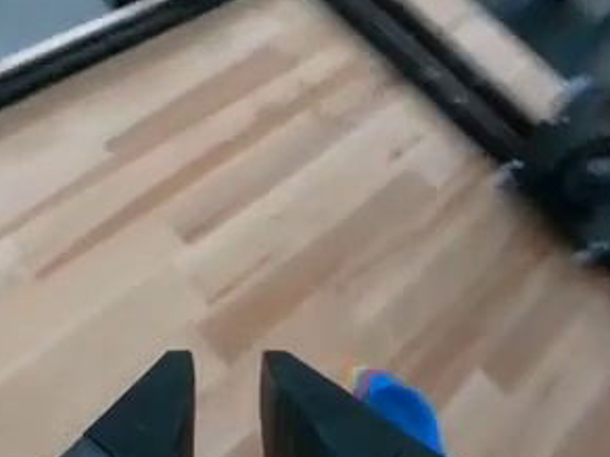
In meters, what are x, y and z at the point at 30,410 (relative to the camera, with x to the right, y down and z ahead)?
(-0.179, 0.119, 0.413)

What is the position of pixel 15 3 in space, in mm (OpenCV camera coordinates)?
(-744, -586, 1667)

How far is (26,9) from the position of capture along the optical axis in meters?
1.674

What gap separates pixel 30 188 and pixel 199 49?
23.3cm

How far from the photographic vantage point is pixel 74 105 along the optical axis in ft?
1.811

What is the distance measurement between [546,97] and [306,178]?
340 mm

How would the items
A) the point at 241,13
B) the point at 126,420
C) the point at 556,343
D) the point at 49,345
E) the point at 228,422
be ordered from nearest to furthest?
the point at 126,420 < the point at 49,345 < the point at 228,422 < the point at 556,343 < the point at 241,13

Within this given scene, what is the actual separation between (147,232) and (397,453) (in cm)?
46.7

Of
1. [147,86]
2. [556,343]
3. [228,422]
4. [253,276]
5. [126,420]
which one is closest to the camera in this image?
[126,420]

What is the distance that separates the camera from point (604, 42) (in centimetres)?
239.7

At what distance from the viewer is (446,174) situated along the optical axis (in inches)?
27.40

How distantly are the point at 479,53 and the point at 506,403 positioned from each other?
40.7cm

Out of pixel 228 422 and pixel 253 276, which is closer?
pixel 228 422

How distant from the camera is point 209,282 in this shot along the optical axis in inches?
20.53

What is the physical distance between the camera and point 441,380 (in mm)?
567

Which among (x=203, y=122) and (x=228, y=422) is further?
(x=203, y=122)

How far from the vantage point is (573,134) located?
27.92 inches

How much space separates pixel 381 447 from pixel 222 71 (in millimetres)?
602

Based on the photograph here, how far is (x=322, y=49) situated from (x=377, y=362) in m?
0.337

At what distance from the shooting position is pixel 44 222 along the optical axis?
486 mm

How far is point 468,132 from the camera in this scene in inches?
29.16

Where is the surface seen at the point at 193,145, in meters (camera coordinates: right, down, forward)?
(-0.098, -0.072, 0.584)
